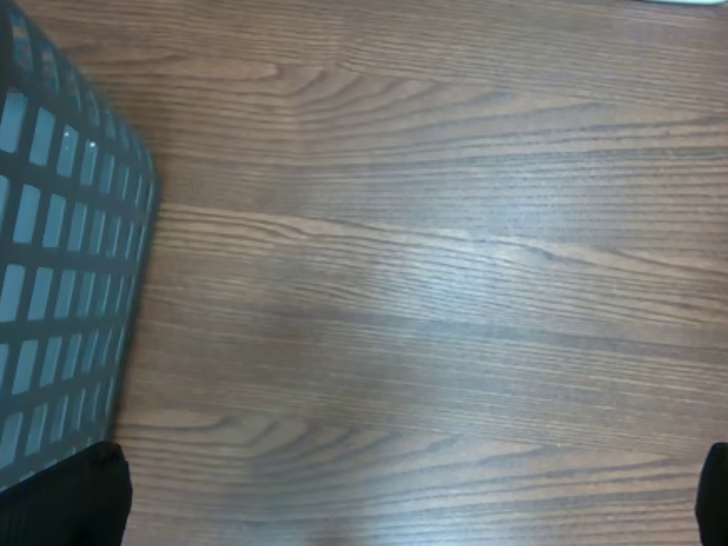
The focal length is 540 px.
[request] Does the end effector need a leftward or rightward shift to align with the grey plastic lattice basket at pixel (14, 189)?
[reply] left
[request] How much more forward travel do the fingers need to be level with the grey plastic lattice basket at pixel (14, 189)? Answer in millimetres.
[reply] 153
